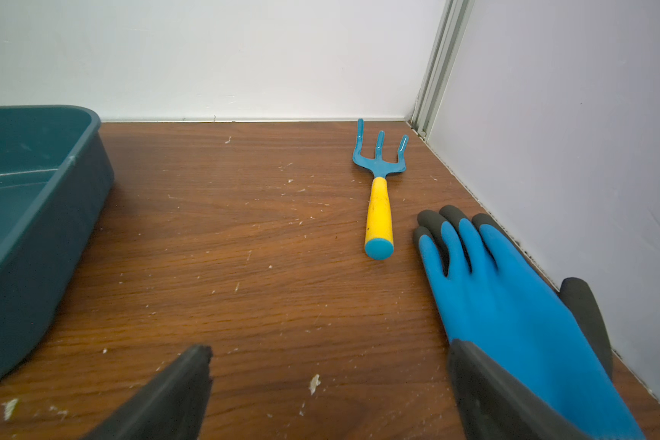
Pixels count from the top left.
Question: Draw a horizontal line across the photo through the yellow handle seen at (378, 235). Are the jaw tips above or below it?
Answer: below

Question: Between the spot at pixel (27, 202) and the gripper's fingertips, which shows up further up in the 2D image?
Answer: the spot at pixel (27, 202)

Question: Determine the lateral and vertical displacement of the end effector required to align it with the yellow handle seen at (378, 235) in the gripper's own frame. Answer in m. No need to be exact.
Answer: 0.05m right; 0.03m down

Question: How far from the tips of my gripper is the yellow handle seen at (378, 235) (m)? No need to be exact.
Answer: 0.15m

